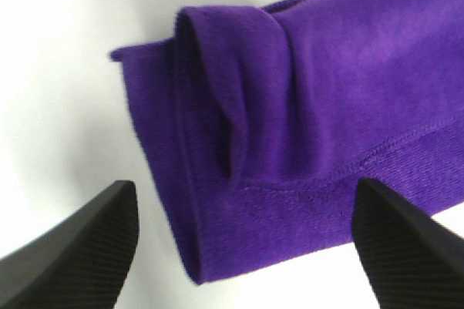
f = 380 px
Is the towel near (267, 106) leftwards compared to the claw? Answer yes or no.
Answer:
No.
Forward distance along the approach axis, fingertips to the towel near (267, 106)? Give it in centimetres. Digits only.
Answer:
5.3
